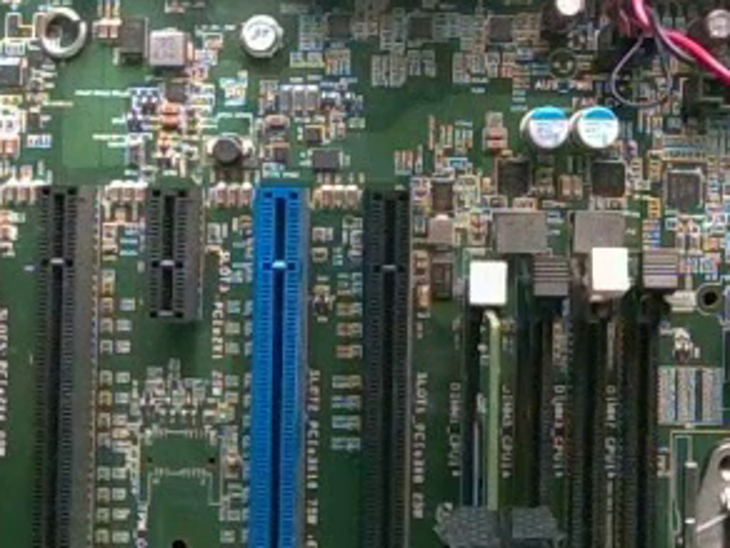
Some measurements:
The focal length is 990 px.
Need depth of point column 563, row 246 from the camera. Answer in a sentence.
The distance from the camera to point column 563, row 246 is 19.2 centimeters.
For this image, determine the depth of point column 486, row 193. Answer in a sentence.
Measured from the camera, point column 486, row 193 is 19.3 centimeters away.
How distant is point column 563, row 246 from point column 161, row 228? Answer in a sentence.
The vector from point column 161, row 228 to point column 563, row 246 has a length of 7.7 centimeters.
Give the depth of point column 206, row 409 relative to the camera. Answer in a sentence.
The z-distance from the camera to point column 206, row 409 is 19.9 centimeters.
Find the distance between point column 403, row 526 and the camera. Answer in a sentence.
The distance from the camera to point column 403, row 526 is 19.4 centimeters.
In three-dimensional space, how far apart are point column 261, row 58 and point column 403, row 526? Answer in a sentence.
The 3D distance between point column 261, row 58 and point column 403, row 526 comes to 9.4 centimeters.
